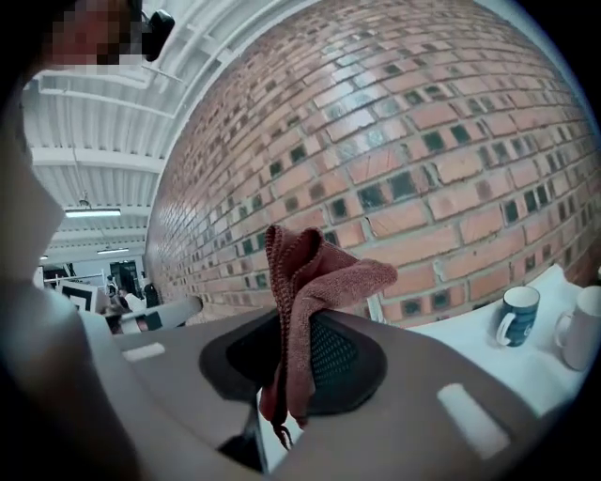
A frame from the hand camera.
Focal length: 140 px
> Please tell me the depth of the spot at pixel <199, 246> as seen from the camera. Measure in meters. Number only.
0.673
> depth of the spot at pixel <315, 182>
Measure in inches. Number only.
12.9
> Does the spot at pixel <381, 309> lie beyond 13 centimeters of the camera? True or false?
True
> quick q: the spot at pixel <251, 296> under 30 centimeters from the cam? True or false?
False
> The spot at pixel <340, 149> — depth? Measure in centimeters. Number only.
29.1
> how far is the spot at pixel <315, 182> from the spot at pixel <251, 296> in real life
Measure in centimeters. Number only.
43.1
